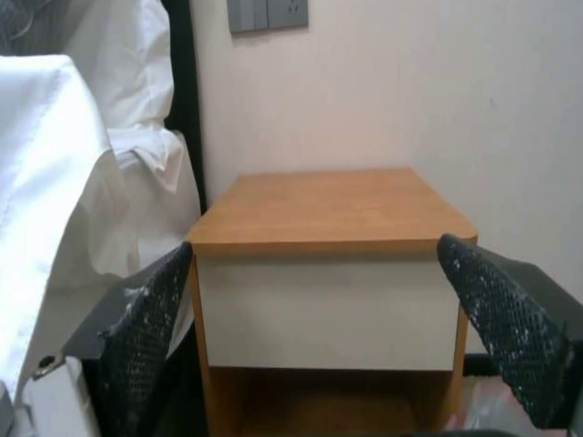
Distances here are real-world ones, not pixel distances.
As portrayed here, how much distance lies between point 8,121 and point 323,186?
20.00 inches

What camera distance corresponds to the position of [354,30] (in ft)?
2.148

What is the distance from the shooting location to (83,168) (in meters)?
0.145

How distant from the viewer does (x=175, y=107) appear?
2.164 feet

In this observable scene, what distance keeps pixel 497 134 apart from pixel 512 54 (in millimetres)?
125

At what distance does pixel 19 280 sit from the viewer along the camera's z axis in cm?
13.3

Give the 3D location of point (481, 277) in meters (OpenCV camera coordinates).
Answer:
(0.060, 0.014, 0.096)

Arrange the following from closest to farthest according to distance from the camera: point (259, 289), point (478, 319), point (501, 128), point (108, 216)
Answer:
point (478, 319)
point (108, 216)
point (259, 289)
point (501, 128)

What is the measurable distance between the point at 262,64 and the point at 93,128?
0.578 metres

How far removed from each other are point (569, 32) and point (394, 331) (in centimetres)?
61.5

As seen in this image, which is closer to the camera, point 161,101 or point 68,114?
point 68,114

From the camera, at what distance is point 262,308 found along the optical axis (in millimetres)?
451

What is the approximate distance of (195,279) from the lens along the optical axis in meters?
0.446

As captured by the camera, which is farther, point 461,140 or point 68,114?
point 461,140

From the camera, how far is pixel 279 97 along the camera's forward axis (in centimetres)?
69.7

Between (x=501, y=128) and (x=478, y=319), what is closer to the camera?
(x=478, y=319)

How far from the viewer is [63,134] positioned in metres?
0.149

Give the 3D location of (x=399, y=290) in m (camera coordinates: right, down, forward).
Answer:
(0.151, 0.076, 0.426)

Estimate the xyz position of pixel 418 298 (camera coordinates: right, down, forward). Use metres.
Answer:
(0.177, 0.085, 0.426)

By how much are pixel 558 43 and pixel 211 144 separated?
767mm

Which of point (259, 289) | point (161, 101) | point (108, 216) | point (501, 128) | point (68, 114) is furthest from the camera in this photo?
point (501, 128)

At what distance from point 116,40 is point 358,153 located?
1.671ft

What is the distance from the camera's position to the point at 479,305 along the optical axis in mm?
97
